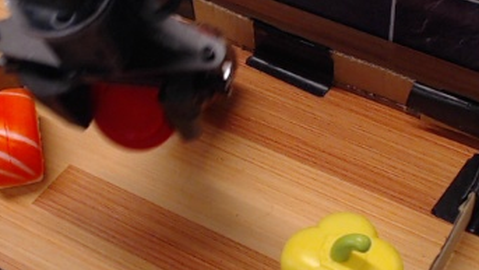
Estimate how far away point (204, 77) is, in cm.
34.8
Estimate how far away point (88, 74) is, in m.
0.335
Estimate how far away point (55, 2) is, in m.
0.285
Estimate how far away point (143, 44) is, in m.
0.336
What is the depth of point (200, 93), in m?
0.356
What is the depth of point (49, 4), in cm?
28.9
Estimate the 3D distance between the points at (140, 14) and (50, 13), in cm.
5.3
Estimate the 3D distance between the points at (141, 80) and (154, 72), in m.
0.023
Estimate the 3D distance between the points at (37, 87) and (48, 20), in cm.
7.0
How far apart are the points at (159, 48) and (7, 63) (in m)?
0.074
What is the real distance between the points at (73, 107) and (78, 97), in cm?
0.7
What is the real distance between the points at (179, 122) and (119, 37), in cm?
6.1
